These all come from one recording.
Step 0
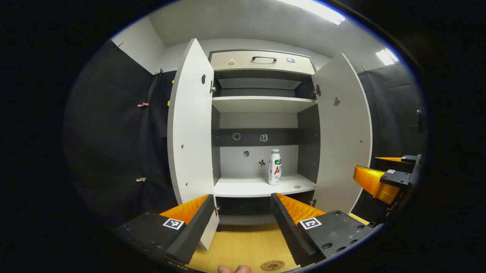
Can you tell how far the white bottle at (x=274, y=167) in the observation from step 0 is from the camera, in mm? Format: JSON {"value_mm": 561}
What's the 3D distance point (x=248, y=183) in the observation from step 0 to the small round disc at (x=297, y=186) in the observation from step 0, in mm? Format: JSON {"value_mm": 251}
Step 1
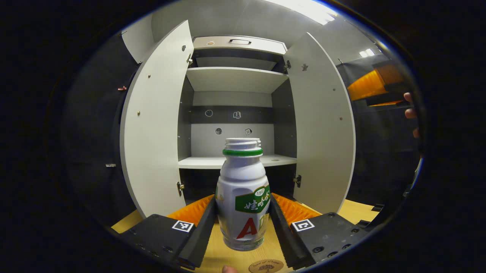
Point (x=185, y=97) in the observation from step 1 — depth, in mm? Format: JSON {"value_mm": 505}
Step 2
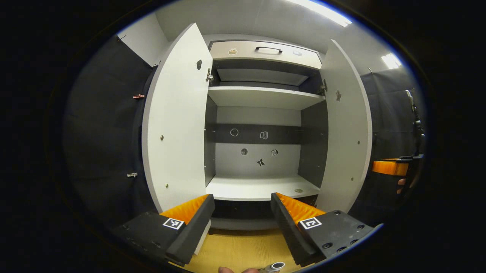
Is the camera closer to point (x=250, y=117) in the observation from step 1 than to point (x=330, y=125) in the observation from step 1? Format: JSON {"value": false}
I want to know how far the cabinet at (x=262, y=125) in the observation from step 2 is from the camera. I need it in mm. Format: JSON {"value_mm": 647}
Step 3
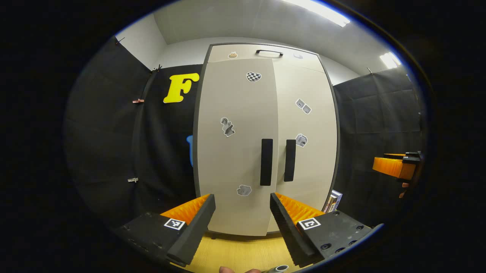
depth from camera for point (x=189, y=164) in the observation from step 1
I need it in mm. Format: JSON {"value_mm": 392}
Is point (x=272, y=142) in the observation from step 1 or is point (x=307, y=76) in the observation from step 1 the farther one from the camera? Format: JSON {"value": "point (x=272, y=142) in the observation from step 1"}
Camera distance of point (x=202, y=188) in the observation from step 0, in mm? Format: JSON {"value_mm": 336}
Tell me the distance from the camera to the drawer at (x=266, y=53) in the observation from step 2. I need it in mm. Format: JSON {"value_mm": 393}
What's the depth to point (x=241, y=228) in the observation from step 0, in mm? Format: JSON {"value_mm": 502}
